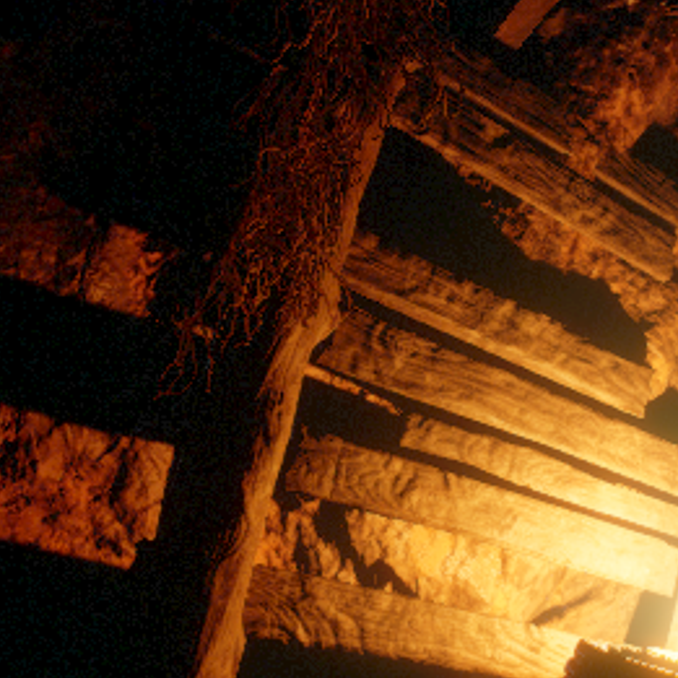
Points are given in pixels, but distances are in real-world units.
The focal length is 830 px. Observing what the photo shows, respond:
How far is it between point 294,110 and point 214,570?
1.45 metres

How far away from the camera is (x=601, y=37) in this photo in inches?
148

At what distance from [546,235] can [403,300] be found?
3.18 ft

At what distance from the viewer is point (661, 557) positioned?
13.5ft

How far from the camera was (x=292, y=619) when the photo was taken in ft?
10.1

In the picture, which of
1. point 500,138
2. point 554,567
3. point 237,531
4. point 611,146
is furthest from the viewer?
point 554,567

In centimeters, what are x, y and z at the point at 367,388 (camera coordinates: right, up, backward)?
(13, -22, -373)

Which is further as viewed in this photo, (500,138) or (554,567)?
(554,567)

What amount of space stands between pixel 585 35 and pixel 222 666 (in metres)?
3.08

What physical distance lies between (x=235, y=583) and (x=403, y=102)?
1970 millimetres

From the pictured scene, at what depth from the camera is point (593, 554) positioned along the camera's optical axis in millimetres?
3878

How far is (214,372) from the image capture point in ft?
8.93

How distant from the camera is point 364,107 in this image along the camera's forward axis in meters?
2.85

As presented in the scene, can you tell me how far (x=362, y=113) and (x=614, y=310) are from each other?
198cm

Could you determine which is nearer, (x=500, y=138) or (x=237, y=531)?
(x=237, y=531)

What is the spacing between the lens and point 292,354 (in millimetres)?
2742

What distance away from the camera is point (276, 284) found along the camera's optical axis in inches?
98.4

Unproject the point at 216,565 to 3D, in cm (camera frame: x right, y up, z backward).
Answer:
(-37, -69, -257)

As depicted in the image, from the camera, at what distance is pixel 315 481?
315 cm

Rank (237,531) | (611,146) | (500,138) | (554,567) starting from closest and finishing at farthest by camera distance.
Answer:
(237,531)
(500,138)
(611,146)
(554,567)

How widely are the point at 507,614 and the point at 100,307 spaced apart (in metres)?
2.62

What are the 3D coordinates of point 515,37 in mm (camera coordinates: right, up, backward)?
(788, 1344, -3665)
